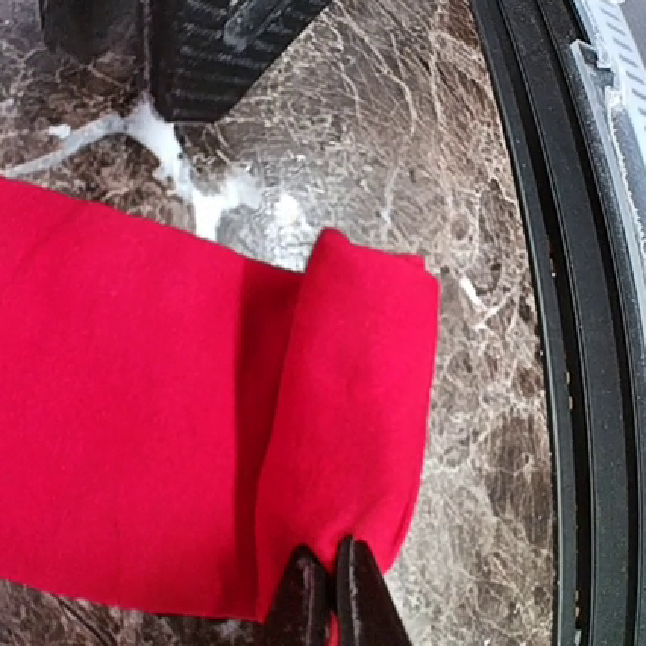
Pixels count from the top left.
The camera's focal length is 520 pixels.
(1) Where do I need to move, side to side and up and down, to be pointing at the red fabric sock? (in cm) Round it. Tell me briefly.
Solution: 4 centimeters to the left and 2 centimeters up.
